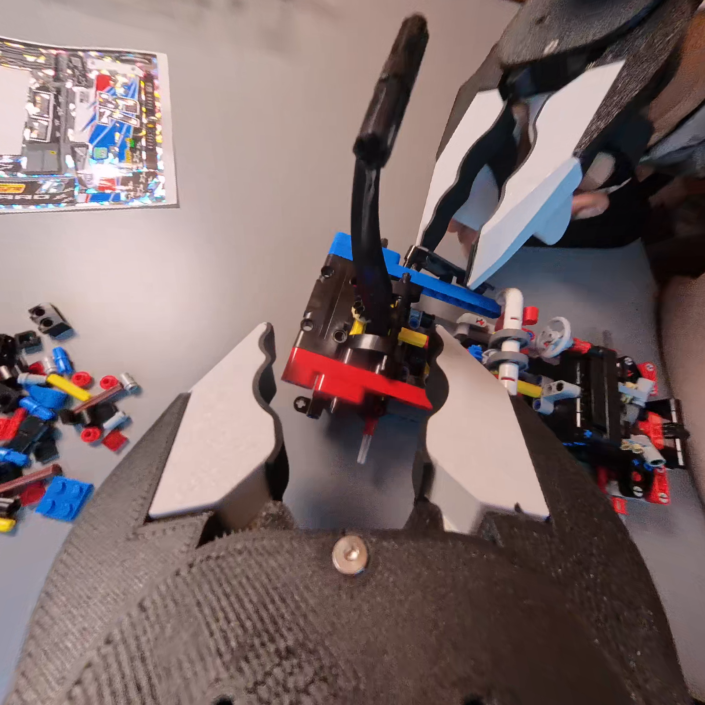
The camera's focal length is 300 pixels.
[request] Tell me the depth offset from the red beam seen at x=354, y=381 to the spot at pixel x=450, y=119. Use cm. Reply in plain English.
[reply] Around 4cm, I think.
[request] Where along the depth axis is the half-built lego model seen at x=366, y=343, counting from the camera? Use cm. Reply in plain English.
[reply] Somewhere near 13cm.
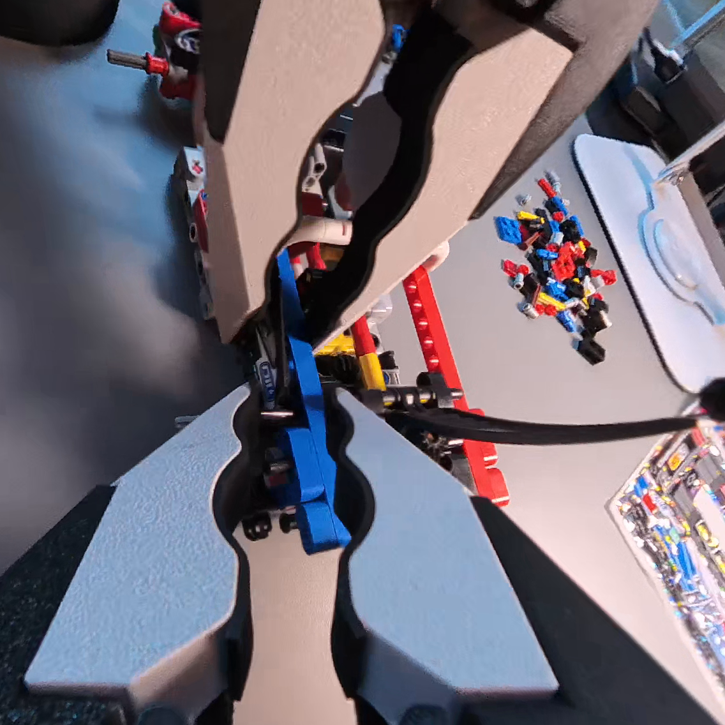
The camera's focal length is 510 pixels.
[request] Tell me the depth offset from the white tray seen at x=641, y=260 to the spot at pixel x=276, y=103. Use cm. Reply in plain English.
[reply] Around -34cm, I think.
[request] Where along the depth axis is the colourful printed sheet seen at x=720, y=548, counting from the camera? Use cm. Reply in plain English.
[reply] Somewhere near 37cm.
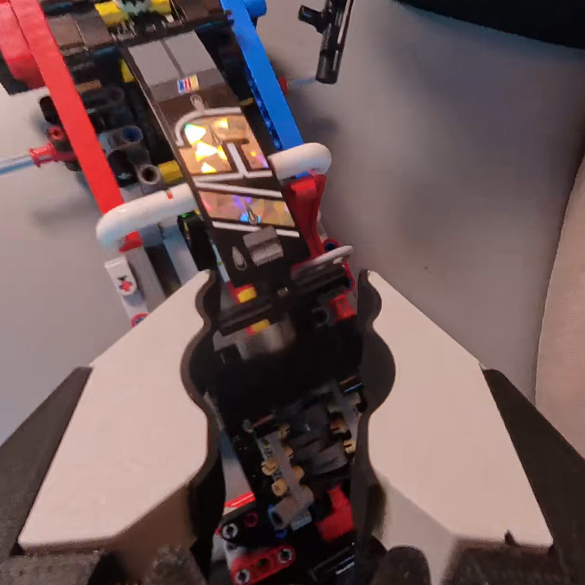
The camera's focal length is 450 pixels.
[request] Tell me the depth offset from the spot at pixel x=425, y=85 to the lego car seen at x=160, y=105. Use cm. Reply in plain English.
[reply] Around -10cm, I think.
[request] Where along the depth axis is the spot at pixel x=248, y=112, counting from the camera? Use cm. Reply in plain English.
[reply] Somewhere near 16cm.
